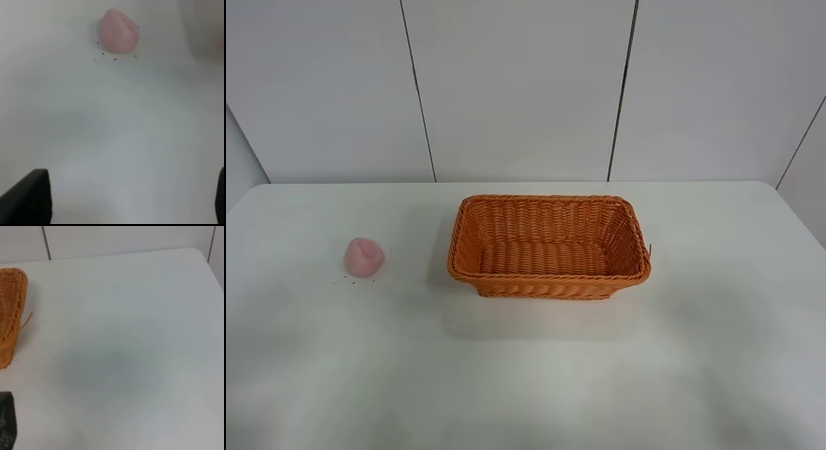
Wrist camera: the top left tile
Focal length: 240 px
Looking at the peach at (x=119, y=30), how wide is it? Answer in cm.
8.8 centimetres.
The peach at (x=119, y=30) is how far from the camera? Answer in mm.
457 millimetres.
